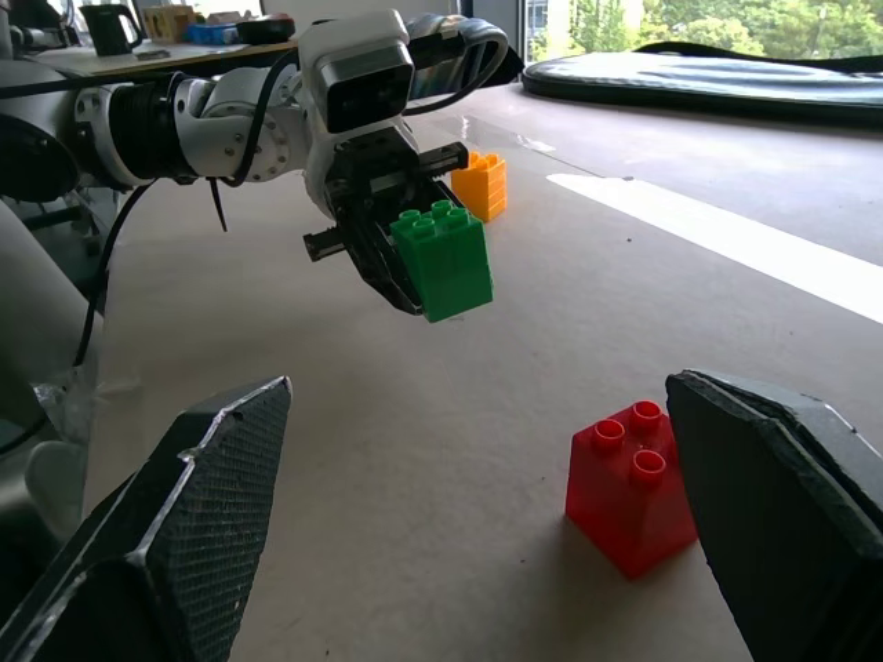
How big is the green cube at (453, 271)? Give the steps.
Actual size: about 4.5 cm
Endpoints: (430, 212), (468, 310)
Size in pixels = sqrt((468 - 430)^2 + (310 - 212)^2) = 105 px
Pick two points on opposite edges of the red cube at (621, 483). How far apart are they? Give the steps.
Actual size: about 4.6 cm
Endpoints: (606, 419), (643, 572)
Size in pixels = sqrt((643 - 606)^2 + (572 - 419)^2) = 157 px
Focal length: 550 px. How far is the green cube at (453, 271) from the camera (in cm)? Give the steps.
Distance = focal length * actual size / size in pixels = 550 * 4.5 / 105 = 23.6 cm
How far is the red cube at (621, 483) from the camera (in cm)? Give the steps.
Distance = focal length * actual size / size in pixels = 550 * 4.6 / 157 = 16.1 cm
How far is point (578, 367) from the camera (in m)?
0.25
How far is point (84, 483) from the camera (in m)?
0.21
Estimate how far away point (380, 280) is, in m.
0.25
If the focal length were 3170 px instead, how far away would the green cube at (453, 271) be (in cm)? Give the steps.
Distance = focal length * actual size / size in pixels = 3170 * 4.5 / 105 = 135.9 cm
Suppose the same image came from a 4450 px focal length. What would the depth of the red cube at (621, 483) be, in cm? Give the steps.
Distance = focal length * actual size / size in pixels = 4450 * 4.6 / 157 = 130.4 cm
